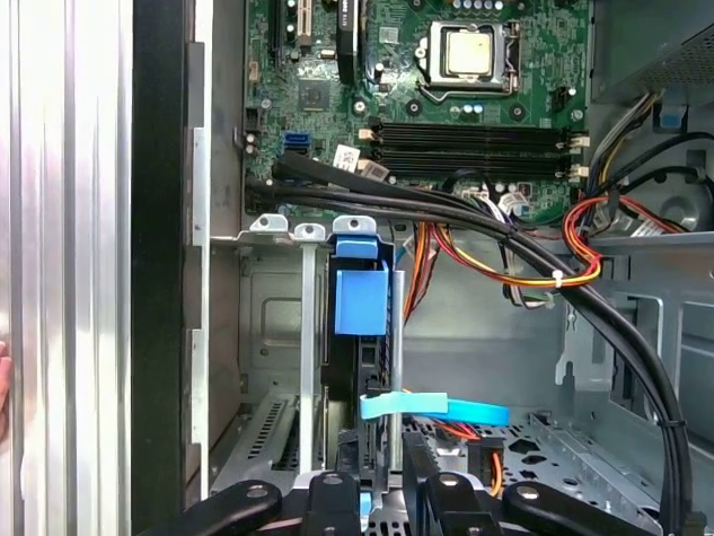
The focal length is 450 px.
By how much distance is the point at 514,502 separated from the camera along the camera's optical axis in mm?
102

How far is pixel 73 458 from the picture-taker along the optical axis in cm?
33.9

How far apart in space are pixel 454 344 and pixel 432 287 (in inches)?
1.85

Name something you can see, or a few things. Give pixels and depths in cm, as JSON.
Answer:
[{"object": "disk", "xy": [359, 336], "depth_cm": 18.5}]

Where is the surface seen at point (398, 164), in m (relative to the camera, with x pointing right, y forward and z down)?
(0.029, 0.313, -0.073)

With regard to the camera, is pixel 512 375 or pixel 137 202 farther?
pixel 512 375

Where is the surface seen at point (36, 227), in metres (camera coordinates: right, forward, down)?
(-0.241, 0.332, -0.030)

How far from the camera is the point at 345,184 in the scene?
0.822 ft

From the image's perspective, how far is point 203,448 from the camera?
0.170 metres

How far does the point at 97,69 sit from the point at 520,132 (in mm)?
314

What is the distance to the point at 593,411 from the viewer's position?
306 millimetres

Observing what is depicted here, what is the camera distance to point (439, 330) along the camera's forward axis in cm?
34.0

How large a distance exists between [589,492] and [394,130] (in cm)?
25.0

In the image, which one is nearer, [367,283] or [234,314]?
[367,283]

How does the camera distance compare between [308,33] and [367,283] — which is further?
[308,33]

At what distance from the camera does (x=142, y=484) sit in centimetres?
16.3

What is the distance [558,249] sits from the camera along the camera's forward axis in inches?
12.72

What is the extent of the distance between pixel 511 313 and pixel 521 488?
9.82 inches
